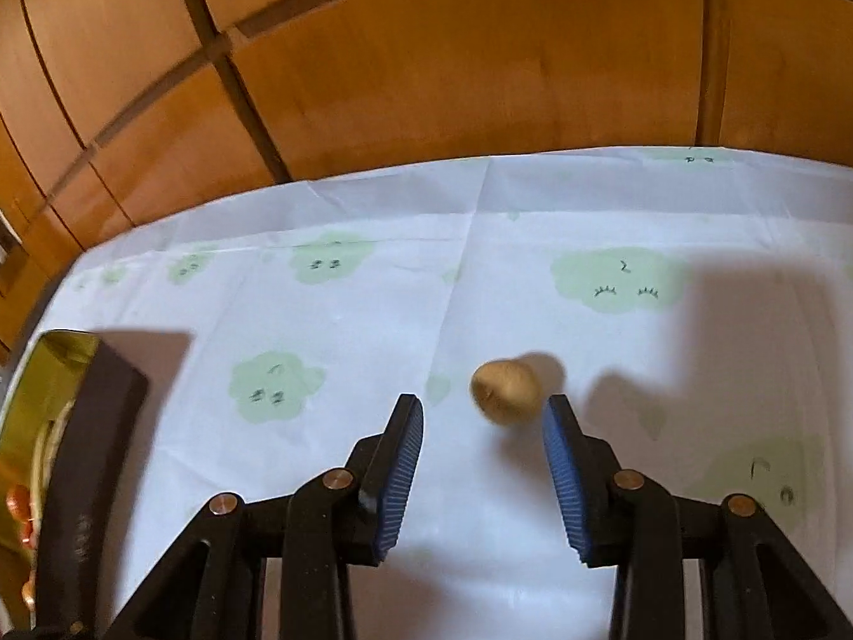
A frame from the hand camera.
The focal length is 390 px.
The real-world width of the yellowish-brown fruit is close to 1.1 inches.
